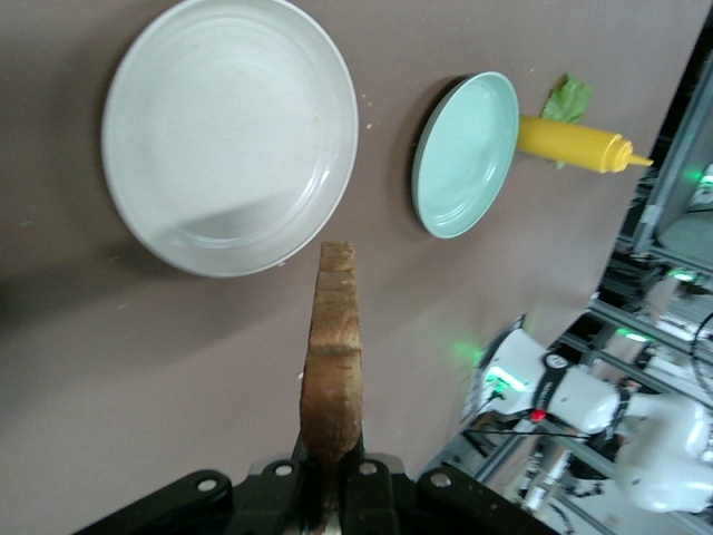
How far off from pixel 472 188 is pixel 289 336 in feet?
1.047

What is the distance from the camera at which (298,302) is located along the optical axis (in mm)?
448

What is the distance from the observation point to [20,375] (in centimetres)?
28.7

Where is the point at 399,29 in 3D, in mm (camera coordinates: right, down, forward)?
(36, -223, 394)

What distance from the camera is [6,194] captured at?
0.243 m

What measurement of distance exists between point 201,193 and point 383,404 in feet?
1.596

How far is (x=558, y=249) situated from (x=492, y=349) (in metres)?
0.281

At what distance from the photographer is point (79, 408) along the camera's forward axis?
326 millimetres

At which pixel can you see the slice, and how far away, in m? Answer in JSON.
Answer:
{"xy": [332, 361], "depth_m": 0.124}

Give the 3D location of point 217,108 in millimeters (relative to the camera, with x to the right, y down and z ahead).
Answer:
(-99, -113, 298)

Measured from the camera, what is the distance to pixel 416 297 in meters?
0.617

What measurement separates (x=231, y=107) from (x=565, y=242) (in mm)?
918

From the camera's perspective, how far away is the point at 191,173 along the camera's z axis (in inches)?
11.86

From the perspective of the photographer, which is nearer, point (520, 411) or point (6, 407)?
point (6, 407)

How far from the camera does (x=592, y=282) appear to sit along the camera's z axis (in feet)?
4.603

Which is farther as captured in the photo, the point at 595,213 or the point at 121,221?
the point at 595,213

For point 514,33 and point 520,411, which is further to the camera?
point 520,411

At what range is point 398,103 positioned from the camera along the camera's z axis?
17.03 inches

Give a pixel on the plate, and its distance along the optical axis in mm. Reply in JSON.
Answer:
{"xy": [168, 167], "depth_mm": 289}
